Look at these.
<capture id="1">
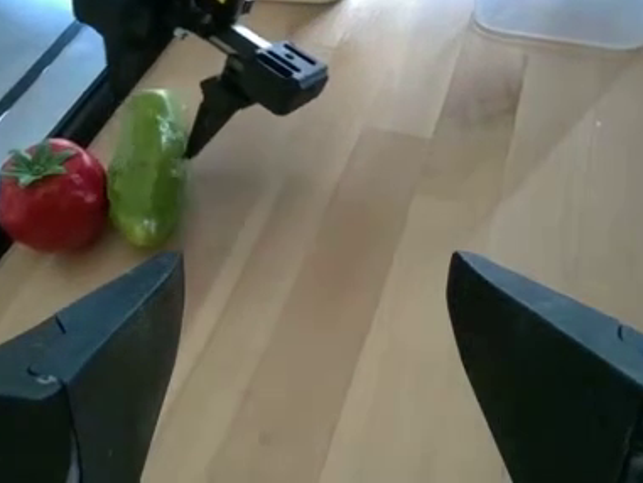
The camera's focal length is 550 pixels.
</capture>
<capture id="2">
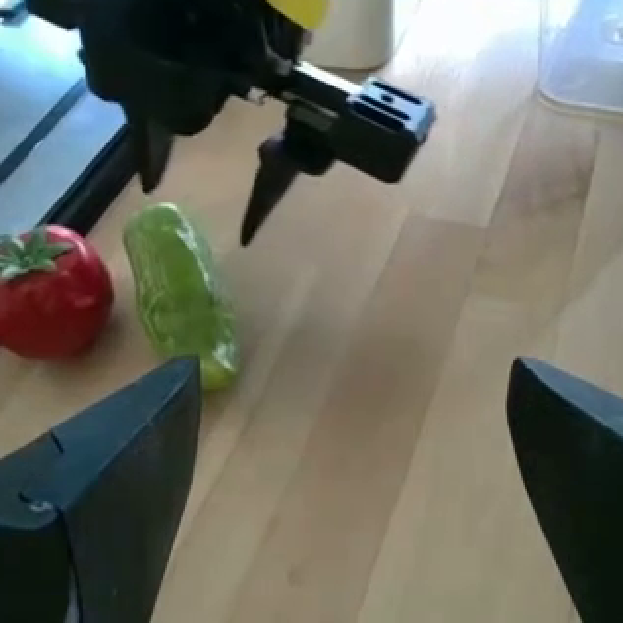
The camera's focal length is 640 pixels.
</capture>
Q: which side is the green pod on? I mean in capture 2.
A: left
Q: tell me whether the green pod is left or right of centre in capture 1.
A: left
